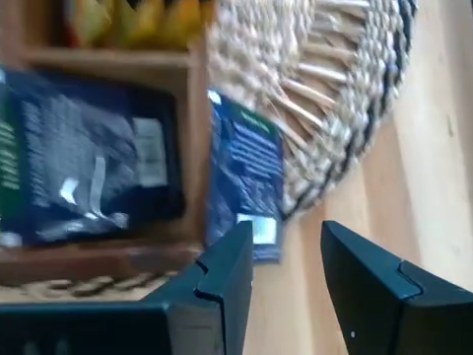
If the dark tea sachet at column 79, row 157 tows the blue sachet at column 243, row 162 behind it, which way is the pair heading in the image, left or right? left
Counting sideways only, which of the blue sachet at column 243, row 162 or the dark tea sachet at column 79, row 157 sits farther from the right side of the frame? the dark tea sachet
